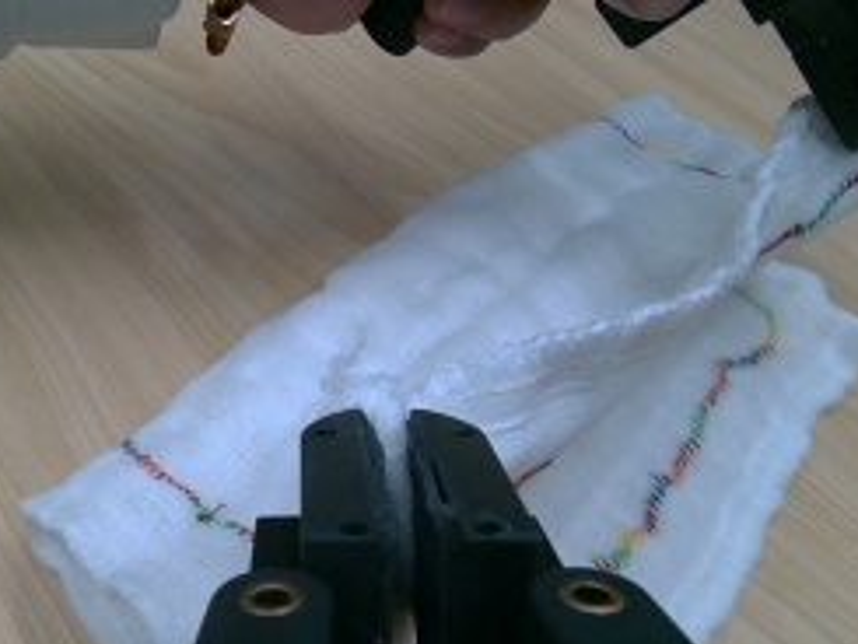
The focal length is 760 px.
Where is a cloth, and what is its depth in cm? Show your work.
Location: (579, 250)
Endpoints: (409, 222), (710, 635)
Size in pixels = sqrt((710 - 409)^2 + (635 - 222)^2) = 511 px
Physical size: about 15.0 cm
Depth = focal length * physical size / size in pixels = 760 * 15.0 / 511 = 22.3 cm
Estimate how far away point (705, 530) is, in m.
0.204
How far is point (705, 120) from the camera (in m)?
0.327
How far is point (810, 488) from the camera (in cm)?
21.8
